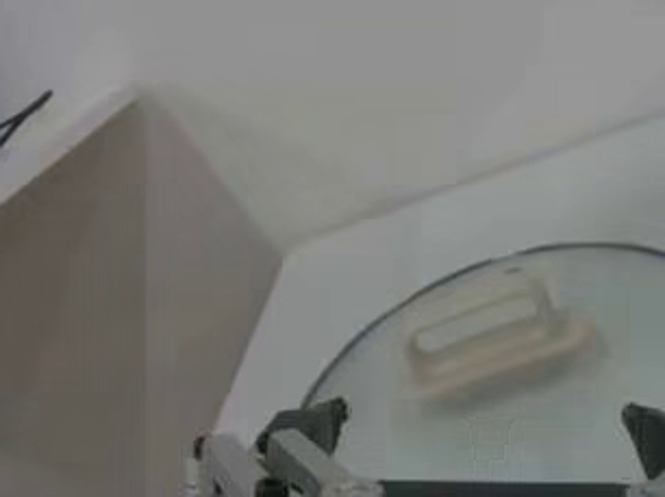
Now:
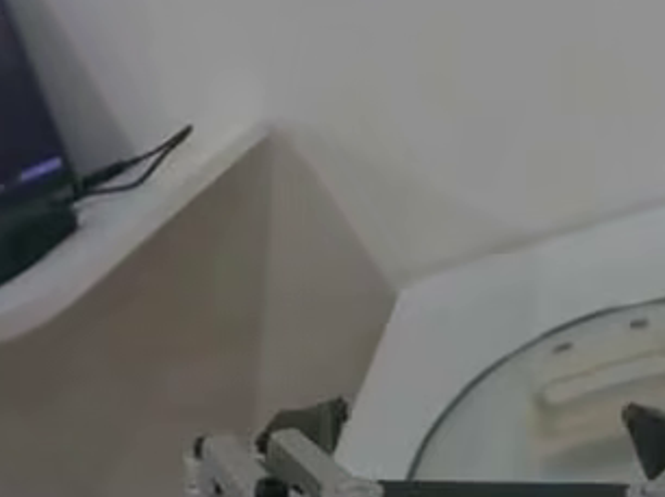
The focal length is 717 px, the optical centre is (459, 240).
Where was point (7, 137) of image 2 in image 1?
out of view
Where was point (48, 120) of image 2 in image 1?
out of view
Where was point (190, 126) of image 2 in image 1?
[49, 92]
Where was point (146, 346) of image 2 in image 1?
[18, 327]
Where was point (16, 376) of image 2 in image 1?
out of view
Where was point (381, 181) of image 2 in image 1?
[259, 144]
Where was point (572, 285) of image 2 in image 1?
[453, 239]
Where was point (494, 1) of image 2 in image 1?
out of view
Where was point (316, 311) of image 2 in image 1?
[199, 281]
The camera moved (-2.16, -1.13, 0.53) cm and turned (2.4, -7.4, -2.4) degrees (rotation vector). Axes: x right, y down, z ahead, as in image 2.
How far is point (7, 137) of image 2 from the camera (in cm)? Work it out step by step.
In image 1: out of view, so can't triangulate
Estimated depth ≈ 68.7 cm
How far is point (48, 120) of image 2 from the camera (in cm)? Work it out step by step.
In image 1: out of view, so can't triangulate
Estimated depth ≈ 67.9 cm
